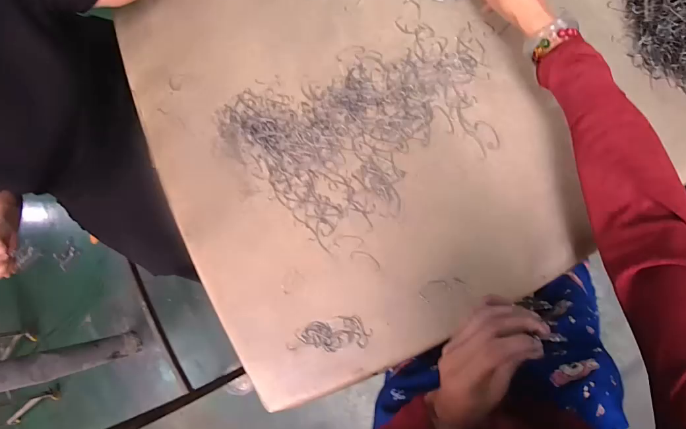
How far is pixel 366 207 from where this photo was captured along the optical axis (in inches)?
18.53

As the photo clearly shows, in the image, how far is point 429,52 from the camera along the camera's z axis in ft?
1.443

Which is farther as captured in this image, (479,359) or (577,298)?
(577,298)

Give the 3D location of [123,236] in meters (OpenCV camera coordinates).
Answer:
(-0.476, 0.053, 0.787)

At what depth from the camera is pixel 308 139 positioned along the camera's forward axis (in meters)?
0.496

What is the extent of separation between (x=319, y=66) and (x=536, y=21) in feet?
0.914

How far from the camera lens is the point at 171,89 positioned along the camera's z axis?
1.946 ft

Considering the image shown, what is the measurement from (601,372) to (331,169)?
464mm

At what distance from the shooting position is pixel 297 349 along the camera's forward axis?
1.658ft

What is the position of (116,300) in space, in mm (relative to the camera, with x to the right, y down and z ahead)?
(-1063, 416, 1658)

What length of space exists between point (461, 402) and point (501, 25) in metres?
0.396

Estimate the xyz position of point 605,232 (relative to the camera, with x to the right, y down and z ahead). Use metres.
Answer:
(0.213, 0.018, 0.279)

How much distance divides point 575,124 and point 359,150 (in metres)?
0.250

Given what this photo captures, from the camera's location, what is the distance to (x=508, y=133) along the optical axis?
1.342 ft

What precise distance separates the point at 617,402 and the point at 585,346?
106 millimetres

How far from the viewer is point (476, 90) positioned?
422 mm

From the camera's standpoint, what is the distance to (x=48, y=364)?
1.311m

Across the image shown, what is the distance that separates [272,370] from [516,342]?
354 millimetres

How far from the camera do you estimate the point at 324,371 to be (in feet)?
1.594
